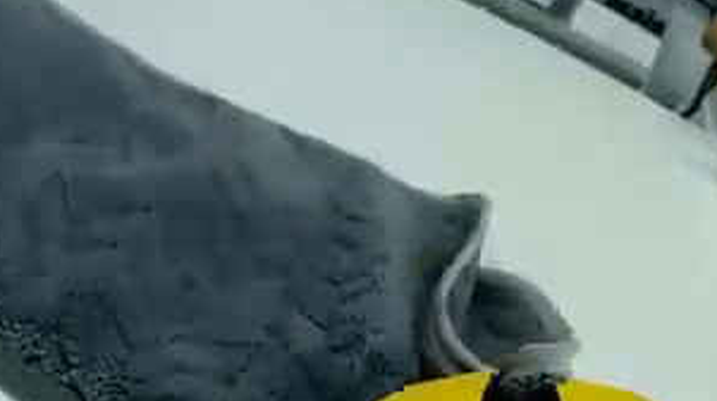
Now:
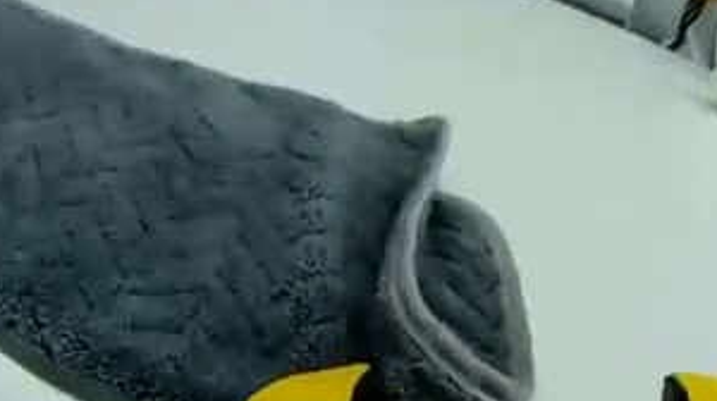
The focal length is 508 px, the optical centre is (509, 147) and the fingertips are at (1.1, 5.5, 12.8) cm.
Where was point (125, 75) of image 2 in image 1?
[158, 104]
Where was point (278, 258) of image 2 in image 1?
[334, 316]
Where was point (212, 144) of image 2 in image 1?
[255, 197]
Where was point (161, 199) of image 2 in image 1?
[200, 249]
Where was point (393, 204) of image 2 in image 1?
[434, 278]
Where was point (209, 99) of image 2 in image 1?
[248, 145]
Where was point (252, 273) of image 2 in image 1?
[305, 330]
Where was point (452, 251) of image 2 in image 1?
[498, 326]
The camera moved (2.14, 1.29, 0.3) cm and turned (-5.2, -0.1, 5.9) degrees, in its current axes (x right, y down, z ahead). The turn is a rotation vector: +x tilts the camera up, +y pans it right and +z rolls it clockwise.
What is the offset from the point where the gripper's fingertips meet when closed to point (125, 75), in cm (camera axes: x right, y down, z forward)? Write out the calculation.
Match in image 1: (158, 104)
Lens distortion: too large to triangulate
Depth ≈ 19.8 cm
Right of the camera ≈ -19.2 cm
Down from the camera ≈ -3.6 cm
From the fingertips = (right, down, depth) − fingertips = (-19.2, -3.6, 19.8) − (1.1, 5.5, 12.8) = (-20.3, -9.1, 7.0) cm
Would closing now pinch that exact spot? no
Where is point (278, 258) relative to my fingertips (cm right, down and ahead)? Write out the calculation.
Match in image 1: (334, 316)
Lens distortion: too large to triangulate
Depth ≈ 14.7 cm
Right of the camera ≈ -7.4 cm
Down from the camera ≈ 3.5 cm
From the fingertips = (right, down, depth) − fingertips = (-7.4, 3.5, 14.7) − (1.1, 5.5, 12.8) = (-8.5, -2.0, 1.9) cm
Would closing now pinch that exact spot? no
